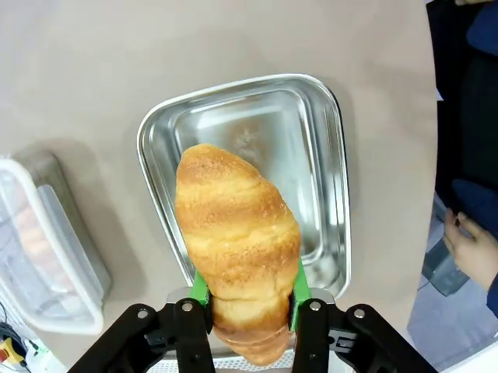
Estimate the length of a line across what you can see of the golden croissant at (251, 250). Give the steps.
Real span ≈ 4.5 cm
Edges: (193, 262), (300, 241)
Apparent span = √((300 − 193)² + (262 − 241)²) = 109 px
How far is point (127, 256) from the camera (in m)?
0.266
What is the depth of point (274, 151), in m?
0.223
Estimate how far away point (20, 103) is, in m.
0.199
